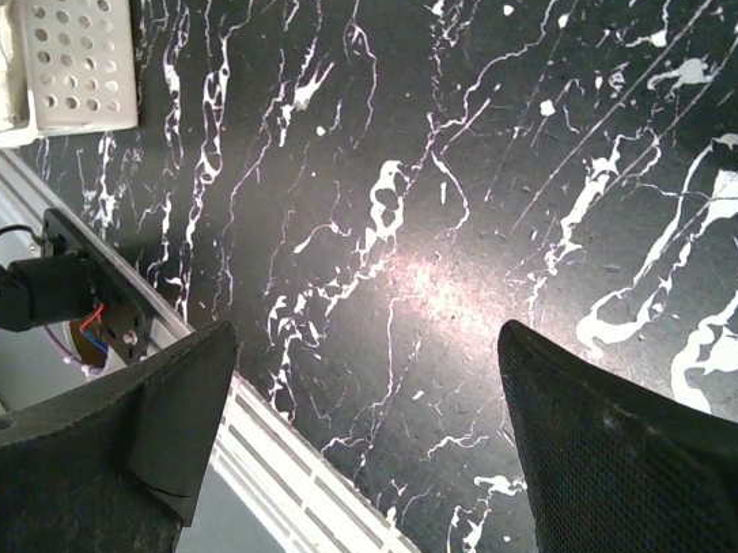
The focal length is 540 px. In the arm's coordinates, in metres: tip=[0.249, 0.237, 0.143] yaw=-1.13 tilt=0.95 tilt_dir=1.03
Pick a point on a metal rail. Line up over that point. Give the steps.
Metal rail: pixel (307, 473)
Where the gripper would land: (538, 277)
Gap right in the image ~ -0.160 m
Gap up in the image ~ -0.154 m
Image right, in the arm's axes = (cos(yaw), sin(yaw)) = (cos(-1.13), sin(-1.13)) = (0.427, -0.904)
Image up, in the arm's axes = (-sin(yaw), cos(yaw)) = (0.904, 0.427)
Move = gap right * image right + gap up * image up = -0.160 * (0.427, -0.904) + (-0.154) * (0.904, 0.427) = (-0.208, 0.079) m
Target = tip + move = (0.249, 0.237) + (-0.208, 0.079) = (0.041, 0.316) m
Distance to move = sqrt((-0.208)**2 + 0.079**2) = 0.222 m
Lined up already (within 0.02 m)? 0.222 >= 0.02, so no
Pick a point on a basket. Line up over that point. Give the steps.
Basket: pixel (76, 38)
Where the gripper would land: (538, 277)
Gap right in the image ~ -0.328 m
Gap up in the image ~ 0.151 m
Image right, in the arm's axes = (cos(yaw), sin(yaw)) = (cos(-1.13), sin(-1.13)) = (0.427, -0.904)
Image up, in the arm's axes = (-sin(yaw), cos(yaw)) = (0.904, 0.427)
Move = gap right * image right + gap up * image up = -0.328 * (0.427, -0.904) + 0.151 * (0.904, 0.427) = (-0.004, 0.361) m
Target = tip + move = (0.249, 0.237) + (-0.004, 0.361) = (0.245, 0.598) m
Distance to move = sqrt((-0.004)**2 + 0.361**2) = 0.361 m
Lined up already (within 0.02 m)? 0.361 >= 0.02, so no
